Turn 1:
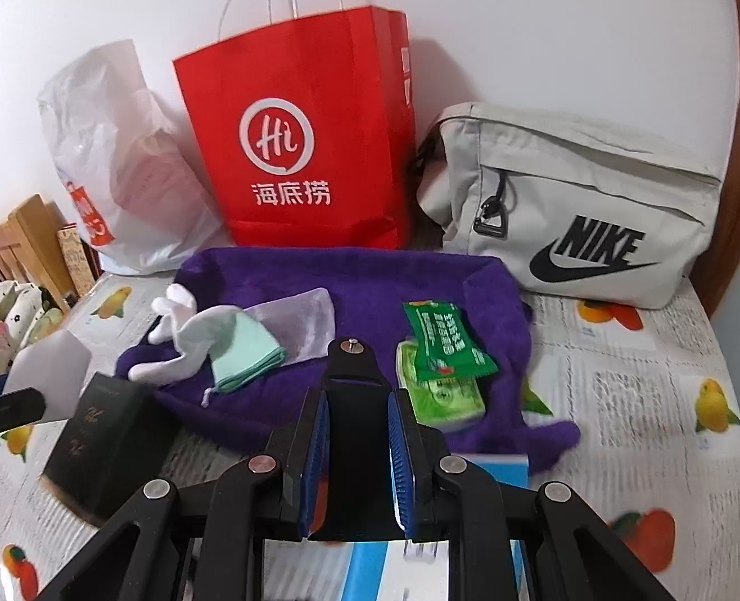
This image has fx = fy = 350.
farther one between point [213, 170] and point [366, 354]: Point [213, 170].
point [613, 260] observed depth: 273 mm.
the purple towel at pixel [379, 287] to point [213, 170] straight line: 241 mm.
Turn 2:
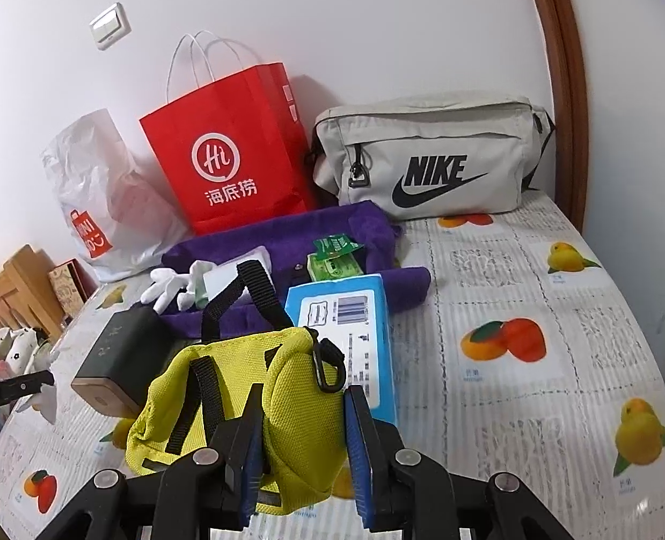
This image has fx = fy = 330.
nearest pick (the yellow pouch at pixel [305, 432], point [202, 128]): The yellow pouch at pixel [305, 432].
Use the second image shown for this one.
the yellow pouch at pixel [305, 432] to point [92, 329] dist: 556 mm.
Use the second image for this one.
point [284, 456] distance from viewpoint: 85 mm.
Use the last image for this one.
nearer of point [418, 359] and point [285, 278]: Point [418, 359].
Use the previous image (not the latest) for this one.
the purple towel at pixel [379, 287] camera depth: 352 mm.
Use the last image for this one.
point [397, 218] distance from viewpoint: 487 mm.
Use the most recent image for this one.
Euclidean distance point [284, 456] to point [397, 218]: 437 mm.
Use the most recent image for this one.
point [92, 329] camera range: 462 mm.
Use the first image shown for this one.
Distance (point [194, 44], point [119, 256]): 321 mm.
